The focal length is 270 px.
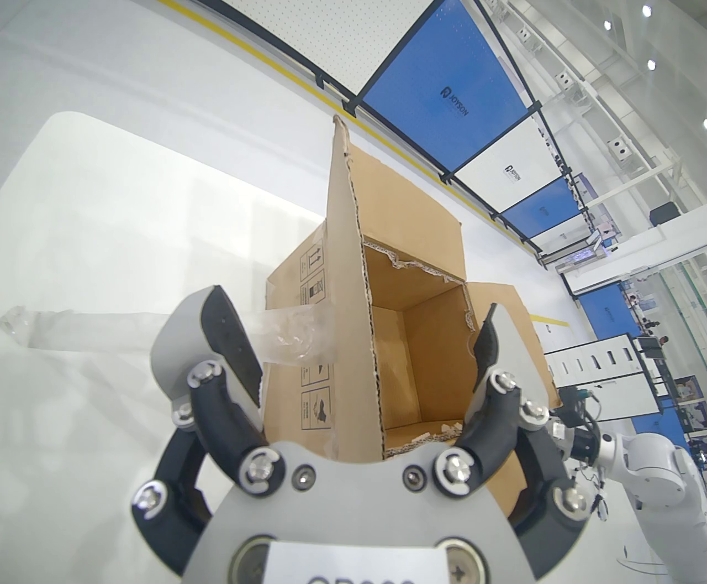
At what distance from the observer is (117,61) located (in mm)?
990

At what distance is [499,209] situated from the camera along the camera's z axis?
3.697 m

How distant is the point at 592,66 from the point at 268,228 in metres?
7.555

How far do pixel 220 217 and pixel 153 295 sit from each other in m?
0.149

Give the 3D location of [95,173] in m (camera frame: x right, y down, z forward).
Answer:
(-0.313, -0.140, 0.290)

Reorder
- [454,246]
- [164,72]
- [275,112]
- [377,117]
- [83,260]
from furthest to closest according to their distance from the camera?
[377,117], [275,112], [164,72], [454,246], [83,260]

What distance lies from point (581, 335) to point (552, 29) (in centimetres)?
579.3

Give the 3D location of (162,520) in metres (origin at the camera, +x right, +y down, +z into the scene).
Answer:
(-0.054, 0.062, 0.066)

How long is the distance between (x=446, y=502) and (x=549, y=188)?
14.375 feet

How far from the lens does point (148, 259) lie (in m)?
0.299

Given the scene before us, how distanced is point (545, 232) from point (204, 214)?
531.9 centimetres

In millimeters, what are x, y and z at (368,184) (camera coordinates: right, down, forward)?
(12, -138, 337)

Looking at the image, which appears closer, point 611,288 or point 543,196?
point 543,196

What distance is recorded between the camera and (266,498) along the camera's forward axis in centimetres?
6.1

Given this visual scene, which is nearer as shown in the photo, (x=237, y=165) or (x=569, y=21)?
(x=237, y=165)

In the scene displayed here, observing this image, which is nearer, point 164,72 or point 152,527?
point 152,527

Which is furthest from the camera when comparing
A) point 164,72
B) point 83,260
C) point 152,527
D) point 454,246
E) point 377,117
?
point 377,117

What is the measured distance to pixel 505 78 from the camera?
207.8cm

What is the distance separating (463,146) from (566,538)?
10.558 feet

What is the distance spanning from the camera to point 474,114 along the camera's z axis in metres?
2.360

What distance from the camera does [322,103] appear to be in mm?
1940

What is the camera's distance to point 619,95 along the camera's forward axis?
4.457 meters

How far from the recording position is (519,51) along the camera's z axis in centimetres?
435.8
